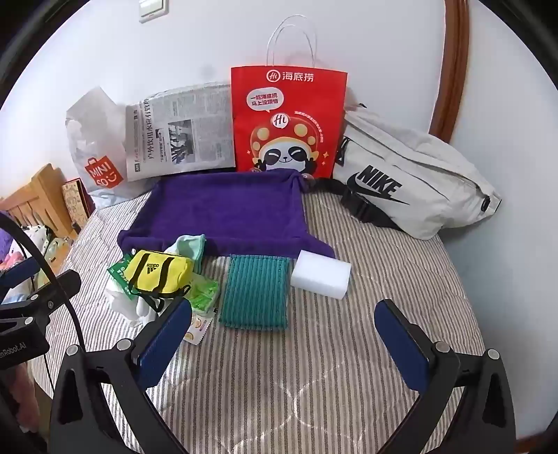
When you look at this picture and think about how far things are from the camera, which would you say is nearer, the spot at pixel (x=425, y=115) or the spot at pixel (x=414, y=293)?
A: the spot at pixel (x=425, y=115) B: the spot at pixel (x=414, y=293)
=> B
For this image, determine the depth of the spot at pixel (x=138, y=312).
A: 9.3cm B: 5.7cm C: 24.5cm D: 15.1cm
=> C
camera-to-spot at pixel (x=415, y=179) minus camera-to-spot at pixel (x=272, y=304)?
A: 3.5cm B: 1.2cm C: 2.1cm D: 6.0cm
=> D
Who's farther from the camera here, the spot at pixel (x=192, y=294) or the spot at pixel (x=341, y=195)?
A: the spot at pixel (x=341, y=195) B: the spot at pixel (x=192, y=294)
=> A
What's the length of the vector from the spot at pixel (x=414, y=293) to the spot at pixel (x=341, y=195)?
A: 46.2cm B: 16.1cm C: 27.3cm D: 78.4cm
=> C
